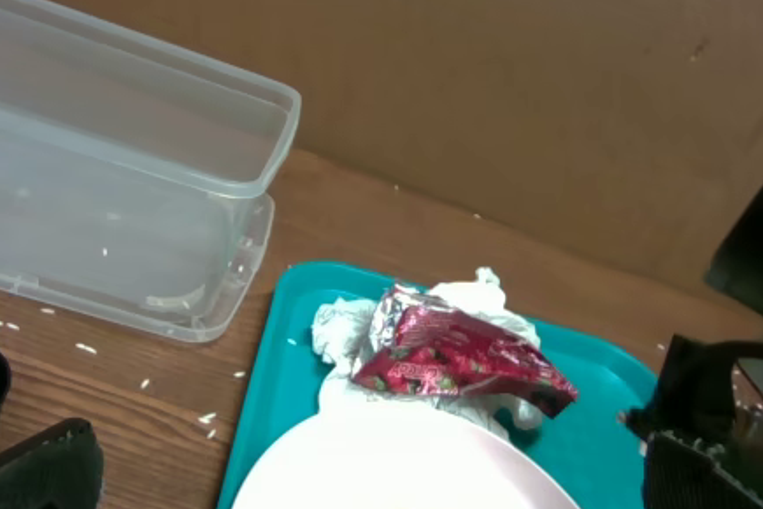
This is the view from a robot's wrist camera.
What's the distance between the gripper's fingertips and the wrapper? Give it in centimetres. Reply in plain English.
The wrapper lies roughly 24.6cm from the fingertips.
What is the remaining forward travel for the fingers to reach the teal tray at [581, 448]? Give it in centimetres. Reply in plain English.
Along the gripper's pointing direction, the teal tray lies ahead of the fingertips by 19.9cm.
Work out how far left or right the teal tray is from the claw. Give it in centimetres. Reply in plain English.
Lining my fingers up with the teal tray takes a sideways move of 13.1cm right.
